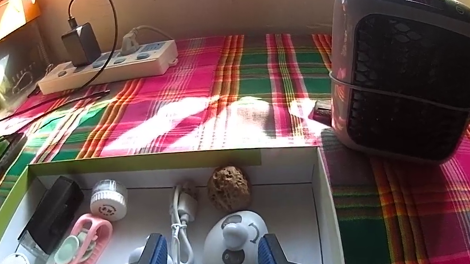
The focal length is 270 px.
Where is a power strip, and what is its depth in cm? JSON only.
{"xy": [154, 58], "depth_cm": 33.9}
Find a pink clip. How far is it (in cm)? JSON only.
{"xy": [99, 232], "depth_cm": 17.7}
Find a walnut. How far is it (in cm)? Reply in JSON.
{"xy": [228, 186], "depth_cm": 16.2}
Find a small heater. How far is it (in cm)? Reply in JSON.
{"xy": [410, 48], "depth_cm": 11.8}
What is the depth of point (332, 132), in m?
0.216
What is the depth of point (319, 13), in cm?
37.7
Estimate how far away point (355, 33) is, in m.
0.133
